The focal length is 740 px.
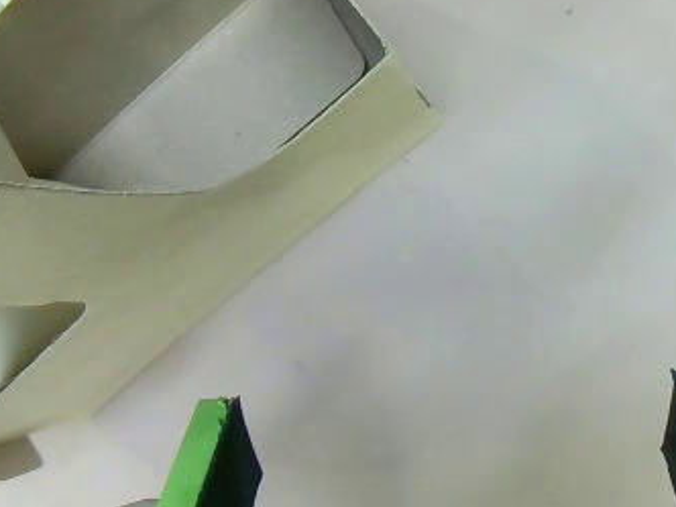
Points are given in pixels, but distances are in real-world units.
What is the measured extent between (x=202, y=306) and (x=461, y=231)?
0.292 feet

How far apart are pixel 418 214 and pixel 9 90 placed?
0.451 feet

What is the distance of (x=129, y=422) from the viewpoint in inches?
10.63

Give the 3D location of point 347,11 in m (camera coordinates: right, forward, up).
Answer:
(0.002, 0.231, 0.078)

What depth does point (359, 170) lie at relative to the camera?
0.23 m

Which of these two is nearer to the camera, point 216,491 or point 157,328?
point 216,491

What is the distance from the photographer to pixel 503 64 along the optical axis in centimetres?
23.3

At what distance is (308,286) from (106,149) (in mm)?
97

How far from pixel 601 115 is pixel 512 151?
0.03 m

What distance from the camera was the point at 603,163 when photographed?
0.22 m

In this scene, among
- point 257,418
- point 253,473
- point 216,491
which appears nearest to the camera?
point 216,491

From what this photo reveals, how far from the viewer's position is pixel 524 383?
230 mm

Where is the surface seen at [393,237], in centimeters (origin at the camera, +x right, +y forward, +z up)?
(1.8, 24.3, 0.5)

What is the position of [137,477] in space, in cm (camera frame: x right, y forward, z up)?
(-7.8, 26.9, -8.6)

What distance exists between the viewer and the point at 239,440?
0.443ft

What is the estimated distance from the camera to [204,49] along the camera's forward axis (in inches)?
10.38

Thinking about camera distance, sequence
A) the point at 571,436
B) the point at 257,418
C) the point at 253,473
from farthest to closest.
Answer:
the point at 257,418 → the point at 571,436 → the point at 253,473

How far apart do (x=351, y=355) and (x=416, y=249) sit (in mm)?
42

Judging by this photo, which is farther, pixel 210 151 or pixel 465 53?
pixel 210 151

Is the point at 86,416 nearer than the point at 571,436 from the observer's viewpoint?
No

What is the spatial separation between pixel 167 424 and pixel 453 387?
107mm

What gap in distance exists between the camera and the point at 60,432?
0.28 metres

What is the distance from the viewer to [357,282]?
24.6cm
